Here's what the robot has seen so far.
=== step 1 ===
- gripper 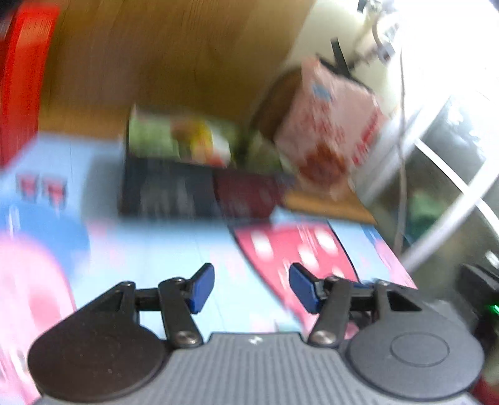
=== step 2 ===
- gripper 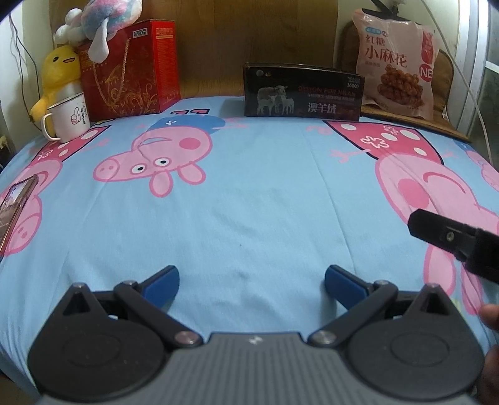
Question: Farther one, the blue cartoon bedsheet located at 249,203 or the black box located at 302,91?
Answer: black box

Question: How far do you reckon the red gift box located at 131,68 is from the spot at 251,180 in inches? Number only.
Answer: 14.1

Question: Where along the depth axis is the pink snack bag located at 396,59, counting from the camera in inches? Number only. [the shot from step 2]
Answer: 13.3

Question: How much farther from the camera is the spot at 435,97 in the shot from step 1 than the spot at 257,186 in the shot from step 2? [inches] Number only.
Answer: 8.5

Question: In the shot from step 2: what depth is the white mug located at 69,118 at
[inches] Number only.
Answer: 12.3

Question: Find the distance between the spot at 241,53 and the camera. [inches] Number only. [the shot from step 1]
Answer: 11.4

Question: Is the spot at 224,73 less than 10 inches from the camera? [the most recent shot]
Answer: nope

